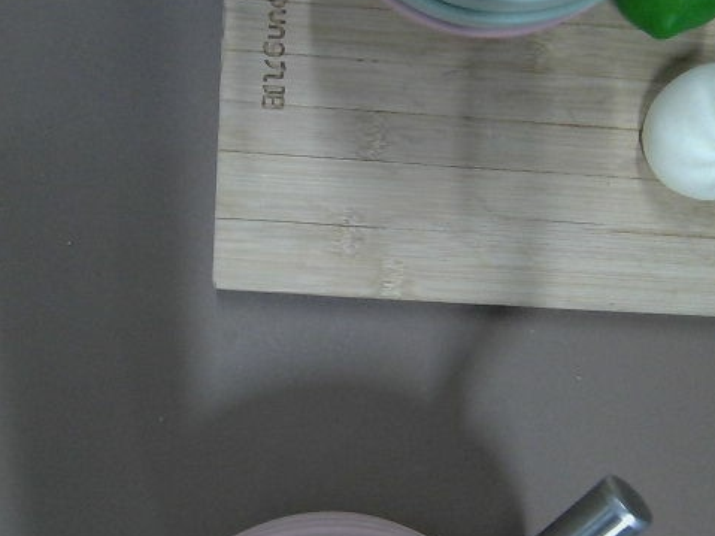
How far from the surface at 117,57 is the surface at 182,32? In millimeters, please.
About 33 mm.
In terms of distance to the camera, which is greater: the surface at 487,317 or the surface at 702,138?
The surface at 487,317.
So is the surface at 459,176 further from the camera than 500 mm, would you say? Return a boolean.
False
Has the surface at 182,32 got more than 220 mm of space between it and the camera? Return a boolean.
True
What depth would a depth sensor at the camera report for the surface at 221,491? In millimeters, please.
About 352 mm.
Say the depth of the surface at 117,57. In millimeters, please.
About 317 mm.
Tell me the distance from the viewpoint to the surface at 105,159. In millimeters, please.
About 323 mm.
